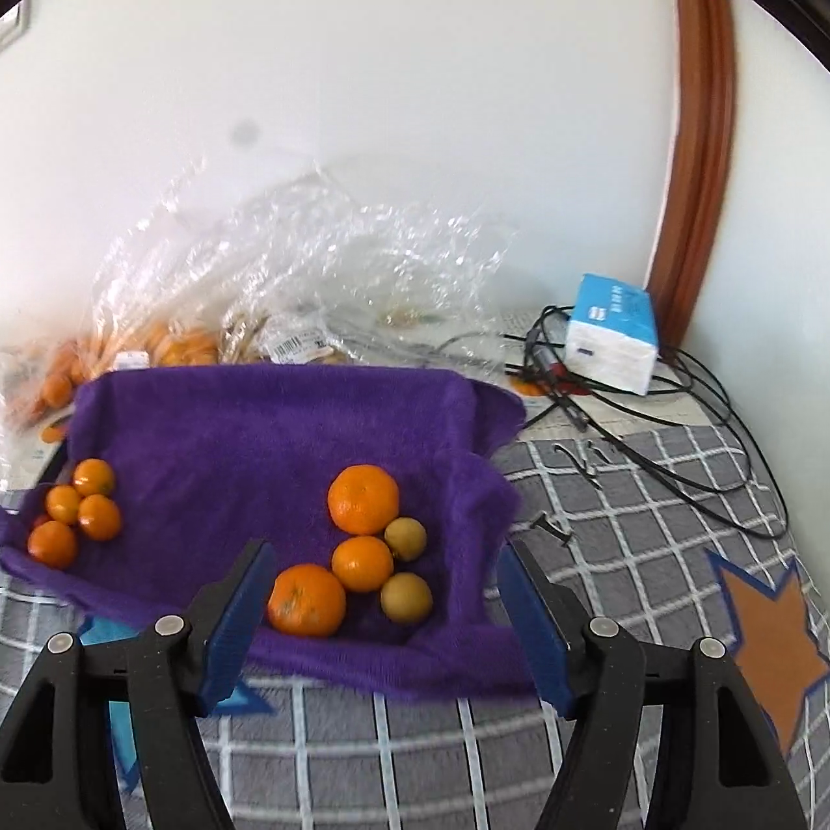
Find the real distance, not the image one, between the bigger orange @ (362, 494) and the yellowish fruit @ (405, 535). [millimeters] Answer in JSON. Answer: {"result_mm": 33}
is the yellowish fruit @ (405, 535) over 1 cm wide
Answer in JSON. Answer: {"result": true}
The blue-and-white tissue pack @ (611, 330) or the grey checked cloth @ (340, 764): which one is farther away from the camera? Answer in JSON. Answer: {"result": "blue-and-white tissue pack"}
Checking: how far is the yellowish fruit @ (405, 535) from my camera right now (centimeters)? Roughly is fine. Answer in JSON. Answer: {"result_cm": 22}
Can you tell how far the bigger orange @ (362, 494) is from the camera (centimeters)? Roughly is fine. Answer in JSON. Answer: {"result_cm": 22}
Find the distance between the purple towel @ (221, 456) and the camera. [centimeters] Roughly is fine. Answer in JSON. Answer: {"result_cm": 29}
